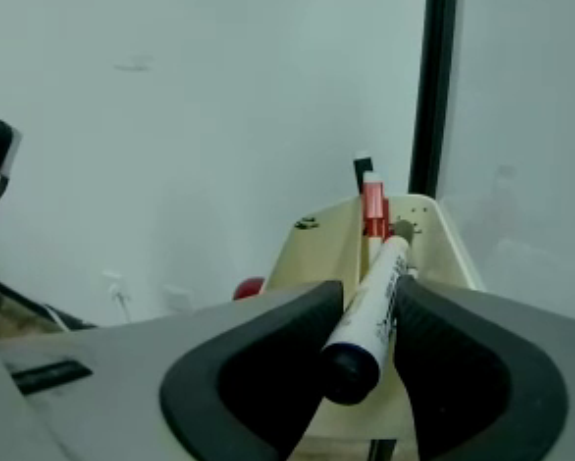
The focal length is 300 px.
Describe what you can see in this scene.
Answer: A gripper with dark fingers holds a white marker-like object with a dark end. Beyond it is a cream-coloured plastic container with red and dark markers standing in it. Behind are pale walls or panels with a black vertical strip, and a cable plugged in low on the left.
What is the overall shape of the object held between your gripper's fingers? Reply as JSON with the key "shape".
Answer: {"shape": "cylinder"}
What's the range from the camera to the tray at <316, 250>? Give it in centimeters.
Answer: Approximately 19.8 cm.
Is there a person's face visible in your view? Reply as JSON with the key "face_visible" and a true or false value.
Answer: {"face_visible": false}
